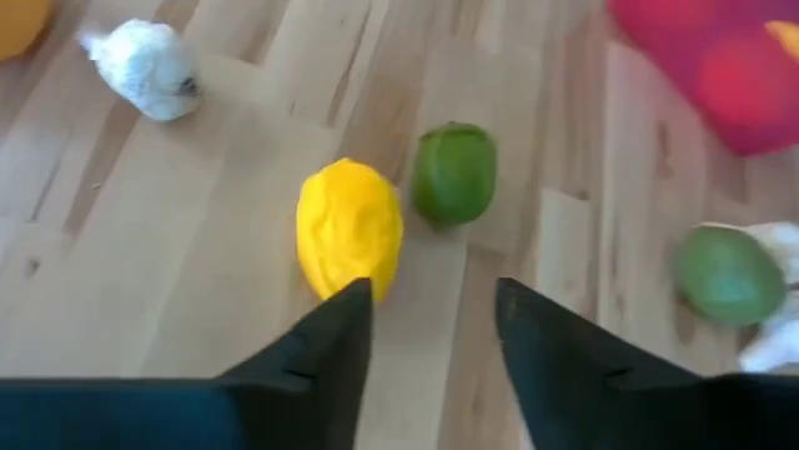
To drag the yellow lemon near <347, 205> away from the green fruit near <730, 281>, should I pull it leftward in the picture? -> yes
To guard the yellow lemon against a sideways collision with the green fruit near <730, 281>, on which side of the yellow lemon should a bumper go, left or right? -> right
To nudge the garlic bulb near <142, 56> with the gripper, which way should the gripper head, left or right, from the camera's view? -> left
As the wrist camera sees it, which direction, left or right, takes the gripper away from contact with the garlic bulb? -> right
